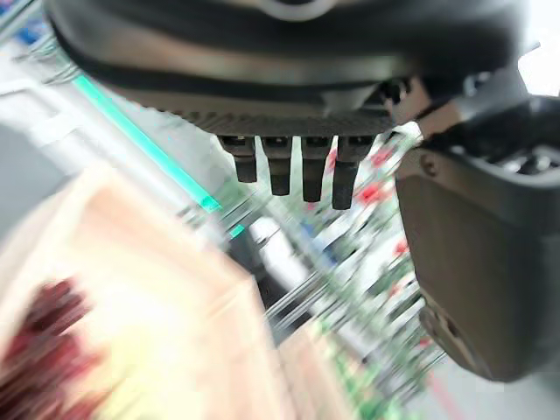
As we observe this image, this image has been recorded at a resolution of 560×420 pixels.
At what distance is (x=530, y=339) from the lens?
0.214 ft

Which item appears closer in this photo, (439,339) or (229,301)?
(439,339)

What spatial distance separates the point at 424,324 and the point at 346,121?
0.087 m

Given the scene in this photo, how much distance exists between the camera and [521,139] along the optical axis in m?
0.056

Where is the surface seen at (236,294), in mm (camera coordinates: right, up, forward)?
(-120, -160, 563)

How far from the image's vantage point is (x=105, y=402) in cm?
30.8

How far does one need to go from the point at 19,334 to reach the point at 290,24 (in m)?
0.366

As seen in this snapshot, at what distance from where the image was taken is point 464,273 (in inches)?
2.77

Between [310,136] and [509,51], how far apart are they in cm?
4.8

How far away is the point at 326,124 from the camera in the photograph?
69 mm

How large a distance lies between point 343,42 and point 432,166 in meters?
0.036

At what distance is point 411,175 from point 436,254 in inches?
0.95

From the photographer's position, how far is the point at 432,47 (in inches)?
1.91

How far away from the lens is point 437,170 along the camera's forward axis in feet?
0.211

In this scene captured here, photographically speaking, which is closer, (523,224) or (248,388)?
(523,224)

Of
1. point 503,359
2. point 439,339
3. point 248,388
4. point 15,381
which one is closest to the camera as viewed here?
point 503,359

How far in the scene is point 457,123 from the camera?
0.194ft

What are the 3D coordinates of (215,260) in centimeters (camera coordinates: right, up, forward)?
(-15.3, -8.1, 52.1)

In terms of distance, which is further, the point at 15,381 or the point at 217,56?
the point at 15,381

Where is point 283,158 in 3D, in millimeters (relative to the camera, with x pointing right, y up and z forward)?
(-5, 30, 133)

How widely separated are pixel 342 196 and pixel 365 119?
3.56 inches

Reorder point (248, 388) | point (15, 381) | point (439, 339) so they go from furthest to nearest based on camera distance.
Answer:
point (248, 388) → point (15, 381) → point (439, 339)

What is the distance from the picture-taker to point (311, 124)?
0.069 meters
